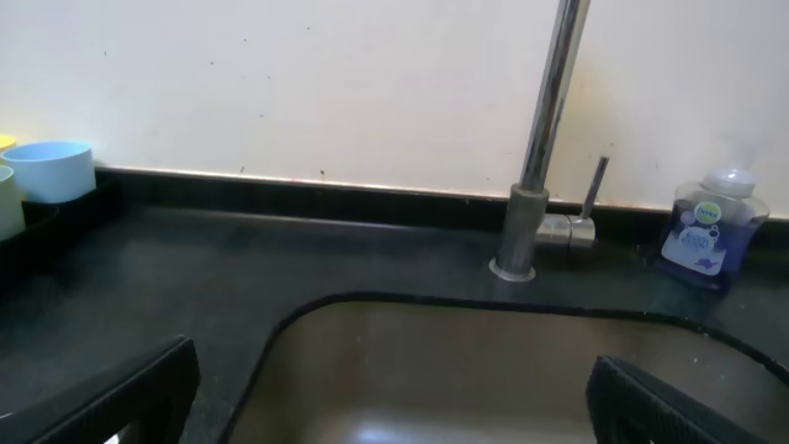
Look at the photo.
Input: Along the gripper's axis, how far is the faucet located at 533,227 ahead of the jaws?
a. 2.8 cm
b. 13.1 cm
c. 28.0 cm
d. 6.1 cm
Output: c
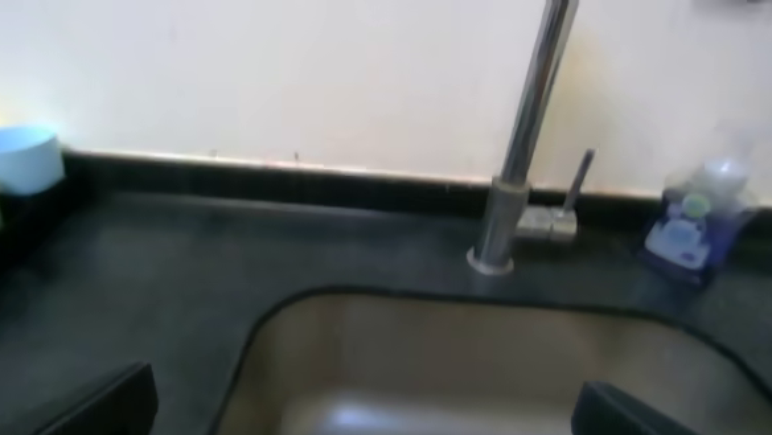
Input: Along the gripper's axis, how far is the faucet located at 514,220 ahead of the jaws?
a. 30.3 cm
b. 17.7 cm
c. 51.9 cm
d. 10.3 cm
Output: a
